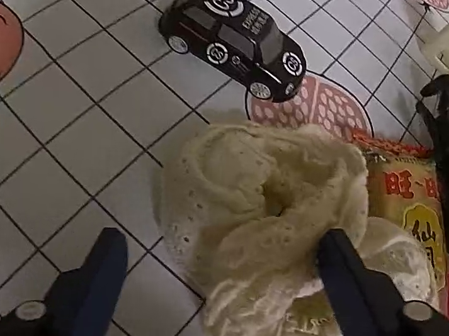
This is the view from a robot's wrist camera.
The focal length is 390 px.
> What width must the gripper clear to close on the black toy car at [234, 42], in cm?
The black toy car at [234, 42] measures 3.4 cm across.
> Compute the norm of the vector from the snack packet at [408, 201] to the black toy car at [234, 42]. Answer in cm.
The actual distance between the snack packet at [408, 201] and the black toy car at [234, 42] is close to 10.4 cm.
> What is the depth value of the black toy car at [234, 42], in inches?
The black toy car at [234, 42] sits 6.4 in from the camera.
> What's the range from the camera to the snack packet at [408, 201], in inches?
From the lens, the snack packet at [408, 201] is about 6.1 in away.
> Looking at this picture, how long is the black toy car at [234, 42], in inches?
Measured along its longest side, the black toy car at [234, 42] is about 2.8 in.
